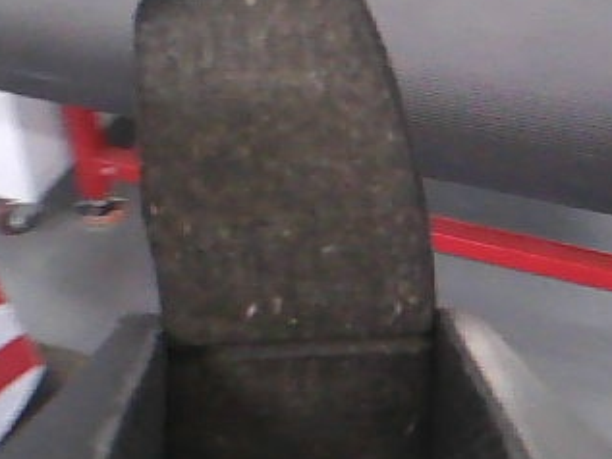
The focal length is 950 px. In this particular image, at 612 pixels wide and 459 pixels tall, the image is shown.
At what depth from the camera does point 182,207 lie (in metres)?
0.115

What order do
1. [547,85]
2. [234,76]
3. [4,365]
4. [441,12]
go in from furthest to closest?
1. [4,365]
2. [441,12]
3. [547,85]
4. [234,76]

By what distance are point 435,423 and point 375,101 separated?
4.0 cm

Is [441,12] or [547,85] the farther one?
[441,12]

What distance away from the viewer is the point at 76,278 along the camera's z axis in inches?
68.02

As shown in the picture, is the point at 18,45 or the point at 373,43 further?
the point at 18,45

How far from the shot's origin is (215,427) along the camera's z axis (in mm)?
121

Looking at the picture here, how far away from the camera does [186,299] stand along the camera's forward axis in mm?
117

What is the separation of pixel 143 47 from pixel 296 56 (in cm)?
1.8

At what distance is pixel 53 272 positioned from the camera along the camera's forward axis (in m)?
1.736

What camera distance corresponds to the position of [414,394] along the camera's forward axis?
120 millimetres

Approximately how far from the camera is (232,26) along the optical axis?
11.1 cm

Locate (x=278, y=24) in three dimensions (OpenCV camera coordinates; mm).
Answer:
(-3, -24, 111)

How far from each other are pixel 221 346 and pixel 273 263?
1.2cm

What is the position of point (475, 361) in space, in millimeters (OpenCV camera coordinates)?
(19, 15, 108)

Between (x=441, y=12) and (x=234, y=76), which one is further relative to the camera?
(x=441, y=12)

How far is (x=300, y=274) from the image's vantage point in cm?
11.7

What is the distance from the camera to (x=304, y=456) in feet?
0.401

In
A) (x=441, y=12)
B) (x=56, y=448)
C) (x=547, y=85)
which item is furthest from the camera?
(x=441, y=12)

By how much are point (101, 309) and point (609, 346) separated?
33.91 inches

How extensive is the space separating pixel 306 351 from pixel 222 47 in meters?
0.039

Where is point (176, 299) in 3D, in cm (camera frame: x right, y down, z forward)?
(-1.6, 0.9, 11.7)

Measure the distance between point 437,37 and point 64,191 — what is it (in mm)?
1299
